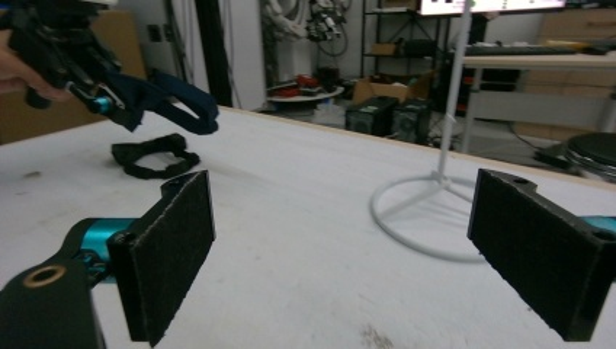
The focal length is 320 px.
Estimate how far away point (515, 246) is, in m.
0.082
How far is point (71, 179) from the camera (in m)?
0.386
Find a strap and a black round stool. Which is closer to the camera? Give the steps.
Strap: pixel (127, 151), depth: about 42.1 cm
Black round stool: pixel (592, 149), depth: about 96.1 cm
Compare the depths: 42.1 < 96.1
Closer: strap
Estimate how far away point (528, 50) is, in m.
1.288
